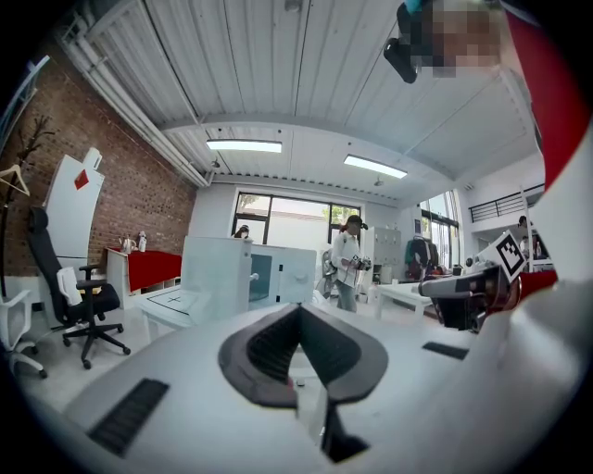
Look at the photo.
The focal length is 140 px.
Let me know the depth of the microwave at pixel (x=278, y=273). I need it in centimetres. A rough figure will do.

about 44 centimetres

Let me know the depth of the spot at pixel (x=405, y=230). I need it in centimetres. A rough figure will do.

about 382 centimetres

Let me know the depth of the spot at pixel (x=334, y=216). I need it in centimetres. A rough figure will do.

about 380 centimetres

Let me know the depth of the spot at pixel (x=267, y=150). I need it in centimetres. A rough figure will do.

about 189 centimetres

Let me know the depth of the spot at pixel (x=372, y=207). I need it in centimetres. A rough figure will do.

about 377 centimetres

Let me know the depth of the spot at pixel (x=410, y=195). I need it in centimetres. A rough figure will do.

about 327 centimetres

